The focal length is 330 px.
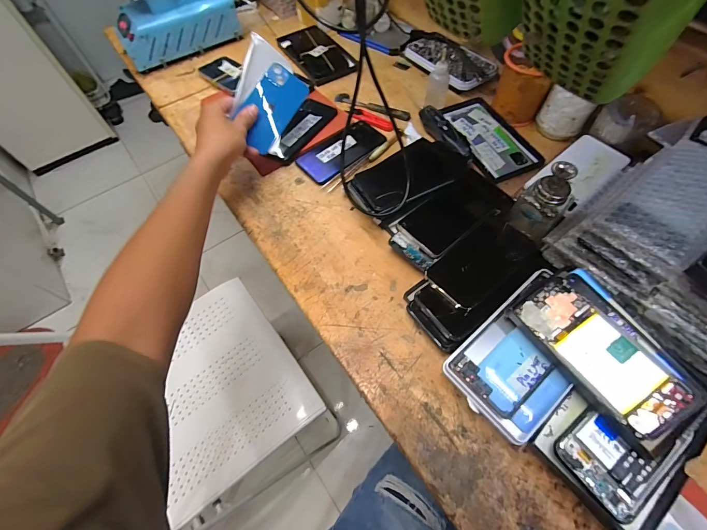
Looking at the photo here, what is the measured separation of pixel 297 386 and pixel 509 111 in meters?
0.63

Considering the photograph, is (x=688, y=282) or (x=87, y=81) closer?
(x=688, y=282)

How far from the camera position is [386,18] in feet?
2.30

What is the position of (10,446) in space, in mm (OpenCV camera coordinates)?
(-214, 113, 205)

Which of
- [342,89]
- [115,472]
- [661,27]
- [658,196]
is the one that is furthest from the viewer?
[342,89]

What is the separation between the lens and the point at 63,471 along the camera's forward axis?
7.93 inches

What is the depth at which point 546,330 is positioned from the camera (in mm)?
348

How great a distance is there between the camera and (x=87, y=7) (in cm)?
144.3

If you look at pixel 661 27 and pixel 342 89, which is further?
pixel 342 89

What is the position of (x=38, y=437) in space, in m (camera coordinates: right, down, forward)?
(-0.203, 0.111, 0.212)

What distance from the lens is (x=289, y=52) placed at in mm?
722

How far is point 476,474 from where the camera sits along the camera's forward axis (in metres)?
0.33

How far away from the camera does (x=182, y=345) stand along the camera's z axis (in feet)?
2.30

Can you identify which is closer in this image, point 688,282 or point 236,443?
point 688,282

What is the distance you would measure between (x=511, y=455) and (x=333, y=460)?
0.74 m

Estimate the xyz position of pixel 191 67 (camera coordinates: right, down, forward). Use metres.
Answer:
(-0.338, -0.412, 0.688)

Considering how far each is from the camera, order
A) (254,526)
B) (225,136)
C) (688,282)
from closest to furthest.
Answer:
1. (688,282)
2. (225,136)
3. (254,526)

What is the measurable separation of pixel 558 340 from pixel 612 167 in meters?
0.29

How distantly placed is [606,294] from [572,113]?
307 mm

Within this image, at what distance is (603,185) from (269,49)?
1.697 ft

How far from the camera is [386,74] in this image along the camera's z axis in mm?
658

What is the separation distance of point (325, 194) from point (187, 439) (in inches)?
20.55

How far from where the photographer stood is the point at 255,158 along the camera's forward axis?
0.51m
